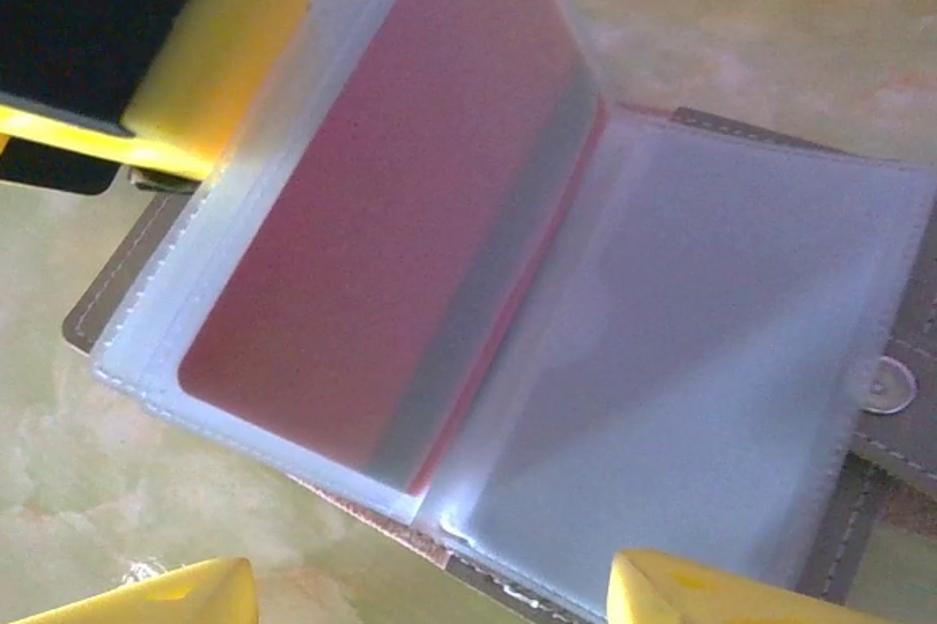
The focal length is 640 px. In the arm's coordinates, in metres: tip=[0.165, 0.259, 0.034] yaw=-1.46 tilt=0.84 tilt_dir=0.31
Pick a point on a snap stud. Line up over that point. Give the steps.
Snap stud: pixel (885, 377)
Going straight down, the gripper lands at: (460, 586)
Error right in the picture ≈ 0.073 m
Error up in the picture ≈ 0.029 m
Picture right, in the arm's axes = (cos(yaw), sin(yaw)) = (cos(-1.46), sin(-1.46)) = (0.111, -0.994)
Picture up, in the arm's axes = (-sin(yaw), cos(yaw)) = (0.994, 0.111)
Move = error right * picture right + error up * picture up = 0.073 * (0.111, -0.994) + 0.029 * (0.994, 0.111) = (0.037, -0.069) m
New position = tip + move = (0.165, 0.259) + (0.037, -0.069) = (0.202, 0.190) m
Length of the move = sqrt(0.037^2 + (-0.069)^2) = 0.078 m
Lined up before the move (within 0.02 m)? 0.078 >= 0.02, so no
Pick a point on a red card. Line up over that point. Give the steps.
Red card: pixel (368, 255)
Going straight down, the gripper lands at: (460, 586)
Error right in the picture ≈ -0.003 m
Error up in the picture ≈ 0.043 m
Picture right, in the arm's axes = (cos(yaw), sin(yaw)) = (cos(-1.46), sin(-1.46)) = (0.111, -0.994)
Picture up, in the arm's axes = (-sin(yaw), cos(yaw)) = (0.994, 0.111)
Move = error right * picture right + error up * picture up = -0.003 * (0.111, -0.994) + 0.043 * (0.994, 0.111) = (0.042, 0.008) m
New position = tip + move = (0.165, 0.259) + (0.042, 0.008) = (0.207, 0.267) m
Length of the move = sqrt(0.042^2 + 0.008^2) = 0.043 m
Lined up before the move (within 0.02 m)? 0.043 >= 0.02, so no
